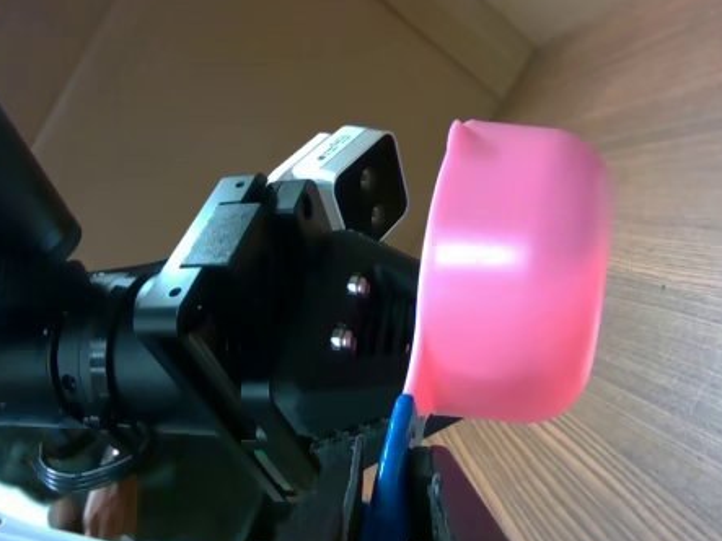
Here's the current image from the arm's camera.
Given the spot at (87, 359) and the spot at (564, 333), return the one farther from the camera. Answer in a sentence. Answer: Of the two, the spot at (87, 359) and the spot at (564, 333), the farther is the spot at (87, 359).
From the camera, how far is the spot at (255, 211)? Answer in a sentence. Answer: Relative to the camera, the spot at (255, 211) sits at a depth of 15.5 cm.
Is the spot at (473, 261) set back farther from the camera than the spot at (642, 470)? Answer yes or no. Answer: no
From the camera, how far is the spot at (642, 162)? Tell me briefly. Answer: The depth of the spot at (642, 162) is 47.8 cm.
From the camera, how far is the spot at (576, 271)? Answer in a sentence. Answer: The range from the camera to the spot at (576, 271) is 10.1 cm.
Estimate the true distance between the spot at (564, 333) and the spot at (255, 211). Answer in a sentence. Answer: The estimated distance from the spot at (255, 211) to the spot at (564, 333) is 9.3 cm.
How far is the spot at (576, 271) to the spot at (642, 470)? Answer in a sentence. Answer: The distance separating the spot at (576, 271) and the spot at (642, 470) is roughly 28.0 cm.
